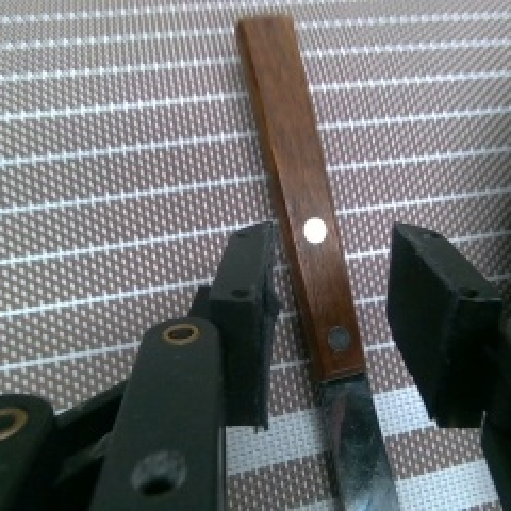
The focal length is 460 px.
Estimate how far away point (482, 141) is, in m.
0.141
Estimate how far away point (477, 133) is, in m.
0.142
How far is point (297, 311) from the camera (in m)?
0.123
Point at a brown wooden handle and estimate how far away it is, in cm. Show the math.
Pixel: (267, 41)
Endpoints: (276, 202), (328, 190)
Size in the image = sqrt((328 - 276)**2 + (202 - 190)**2) = 53 px
Real size ~ 1.4 cm
Distance from the camera = focal length * real size / size in the image = 460 * 1.4 / 53 = 12.2 cm
